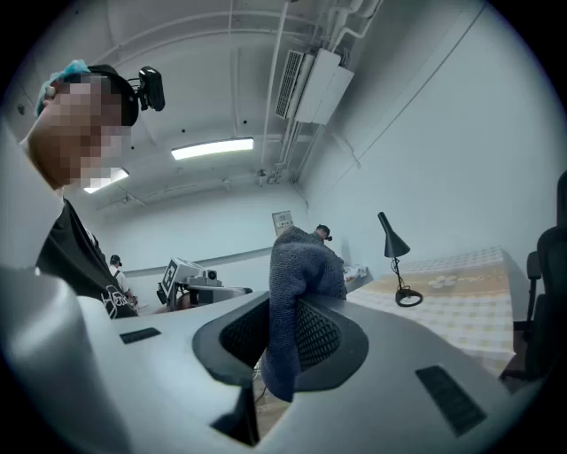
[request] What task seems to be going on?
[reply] The gripper seems to be picking up or holding a dark blue-grey fabric item.
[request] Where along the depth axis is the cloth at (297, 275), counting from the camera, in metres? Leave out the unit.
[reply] 0.10
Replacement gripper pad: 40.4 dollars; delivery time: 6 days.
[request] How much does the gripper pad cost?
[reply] The replacement gripper pad costs 40.4 dollars.
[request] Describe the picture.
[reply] A wide fisheye view shows a gripper with a dark blue-grey fabric item between its jaws, in a white-walled room with several people, a black desk lamp and a table with a checked cover.
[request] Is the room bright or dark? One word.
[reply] Bright
